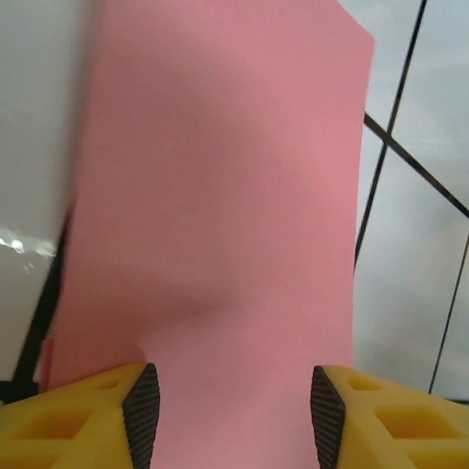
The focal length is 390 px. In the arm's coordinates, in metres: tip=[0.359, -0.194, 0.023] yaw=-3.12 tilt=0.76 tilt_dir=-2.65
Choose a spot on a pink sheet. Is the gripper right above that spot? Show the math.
Pink sheet: pixel (209, 261)
Spot straight below the gripper: (202, 363)
Gap right in the picture ≈ 0.003 m
Gap up in the picture ≈ 0.027 m
Picture right, in the arm's axes = (cos(yaw), sin(yaw)) = (cos(-3.12), sin(-3.12)) = (-1.000, -0.022)
Picture up, in the arm's axes = (-sin(yaw), cos(yaw)) = (0.022, -1.000)
Move = gap right × picture right + gap up × picture up = 0.003 × (-1.000, -0.022) + 0.027 × (0.022, -1.000) = (-0.002, -0.027) m
Target = tip + move = (0.359, -0.194) + (-0.002, -0.027) = (0.357, -0.221) m
Length of the move = √((-0.002)² + (-0.027)²) = 0.027 m
Lined up (within 0.02 m)? 0.027 ≥ 0.02, so no
